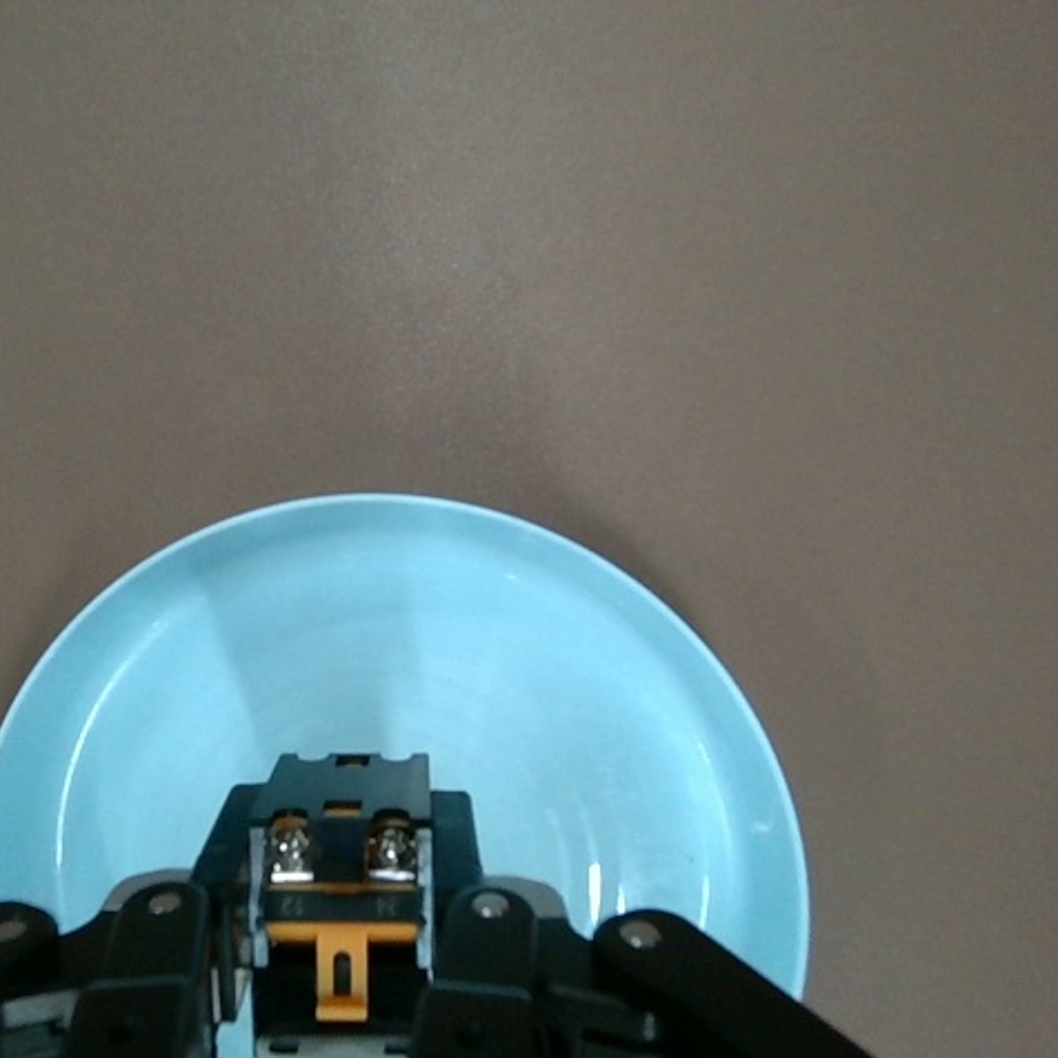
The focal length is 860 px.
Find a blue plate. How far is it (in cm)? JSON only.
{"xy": [330, 623], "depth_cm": 20.1}
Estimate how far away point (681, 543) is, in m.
0.200
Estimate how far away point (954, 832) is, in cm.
20.1
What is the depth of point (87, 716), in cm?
20.2
